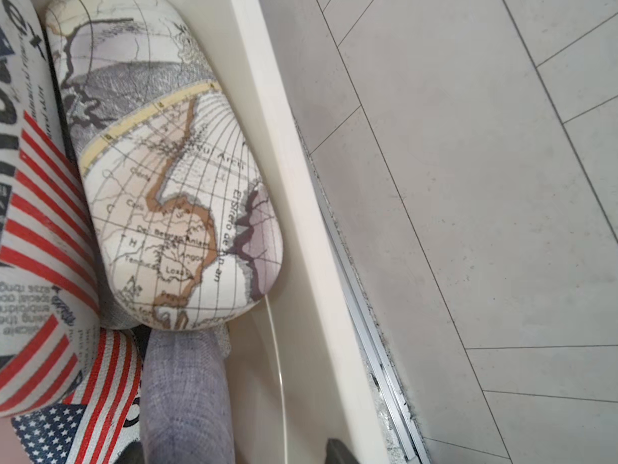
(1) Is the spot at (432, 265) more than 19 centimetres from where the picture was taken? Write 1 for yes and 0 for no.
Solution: 1
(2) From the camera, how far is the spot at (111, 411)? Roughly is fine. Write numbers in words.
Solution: Fourteen centimetres.
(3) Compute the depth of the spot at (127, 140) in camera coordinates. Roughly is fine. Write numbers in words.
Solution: Eleven centimetres.
